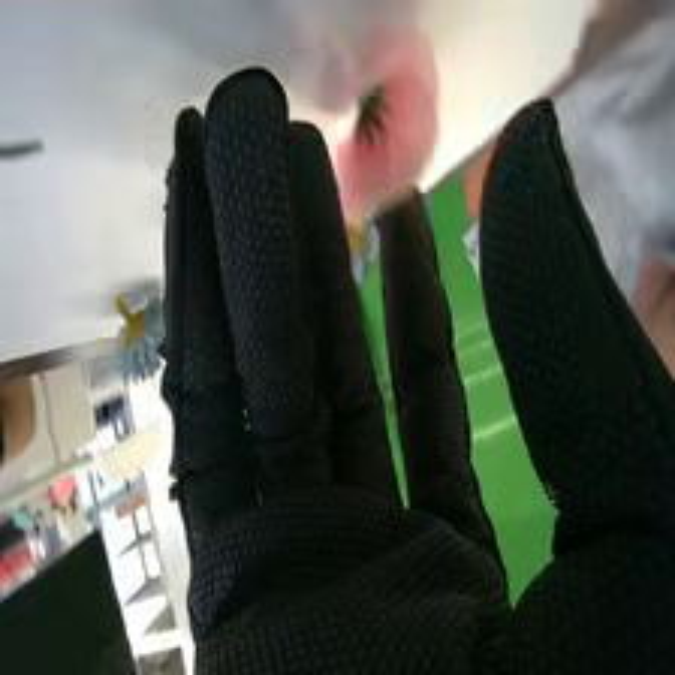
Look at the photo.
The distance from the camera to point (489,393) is 1.208 meters.
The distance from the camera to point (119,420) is 3.053 meters.
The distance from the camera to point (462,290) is 1.199 meters.
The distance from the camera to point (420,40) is 0.141 meters.
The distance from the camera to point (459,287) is 1.201 meters.
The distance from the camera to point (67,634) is 0.706 meters.
